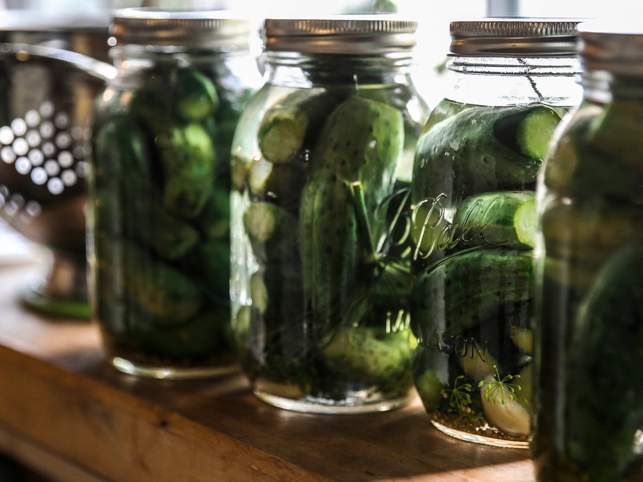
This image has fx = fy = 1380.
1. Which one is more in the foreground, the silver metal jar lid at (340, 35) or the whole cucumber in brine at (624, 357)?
the whole cucumber in brine
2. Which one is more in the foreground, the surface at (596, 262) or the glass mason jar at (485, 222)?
the surface at (596, 262)
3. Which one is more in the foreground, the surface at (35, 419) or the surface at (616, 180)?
the surface at (616, 180)
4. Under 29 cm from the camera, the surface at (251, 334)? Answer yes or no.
no
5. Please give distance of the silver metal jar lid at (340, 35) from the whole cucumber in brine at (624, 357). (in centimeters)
It's about 20.5 cm.
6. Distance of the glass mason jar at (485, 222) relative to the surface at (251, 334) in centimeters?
About 13.8 cm apart.
